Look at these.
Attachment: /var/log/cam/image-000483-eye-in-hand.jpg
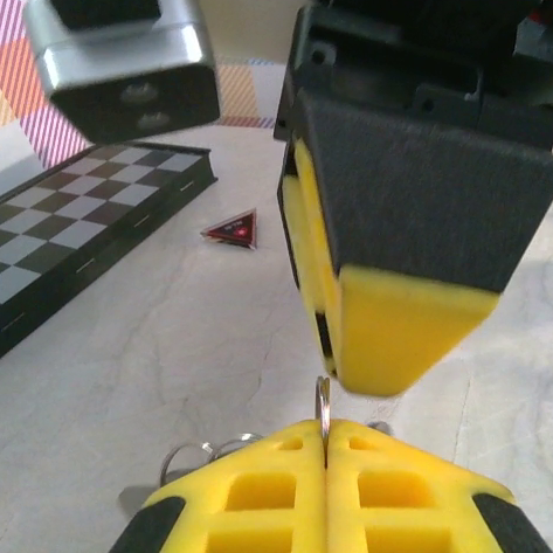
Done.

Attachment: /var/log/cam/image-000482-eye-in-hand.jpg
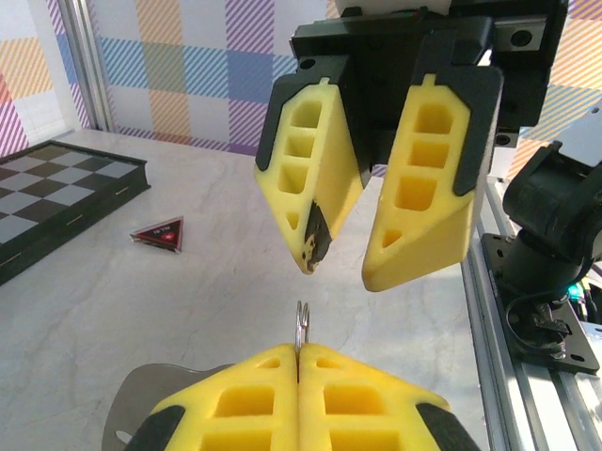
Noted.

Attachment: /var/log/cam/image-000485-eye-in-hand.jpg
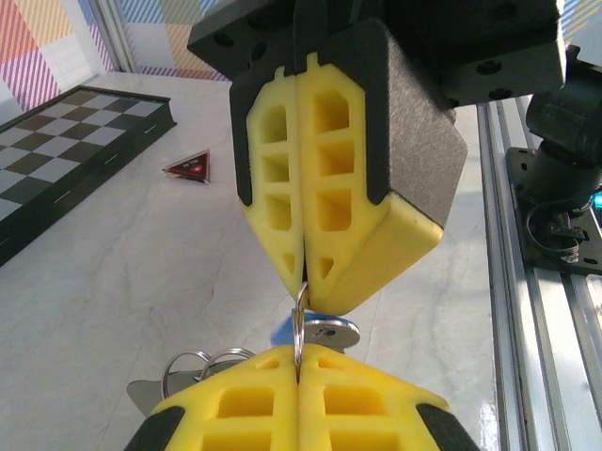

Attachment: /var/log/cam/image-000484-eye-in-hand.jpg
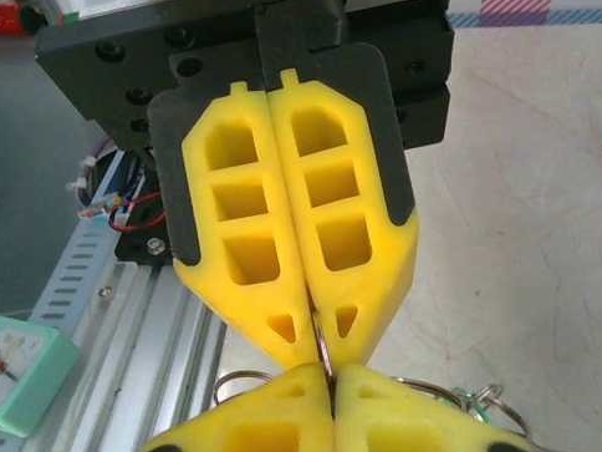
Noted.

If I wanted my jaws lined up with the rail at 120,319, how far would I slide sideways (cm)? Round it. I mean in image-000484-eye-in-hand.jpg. 15 to the left
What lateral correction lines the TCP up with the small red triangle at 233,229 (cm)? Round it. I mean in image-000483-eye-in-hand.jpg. 9 to the left
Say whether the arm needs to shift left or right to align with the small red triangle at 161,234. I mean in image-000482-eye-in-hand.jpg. left
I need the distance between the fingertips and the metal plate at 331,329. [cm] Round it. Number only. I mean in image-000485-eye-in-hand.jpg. 2
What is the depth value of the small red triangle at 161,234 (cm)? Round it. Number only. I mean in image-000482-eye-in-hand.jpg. 44
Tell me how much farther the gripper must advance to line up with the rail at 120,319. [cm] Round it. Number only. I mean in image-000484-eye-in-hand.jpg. 21
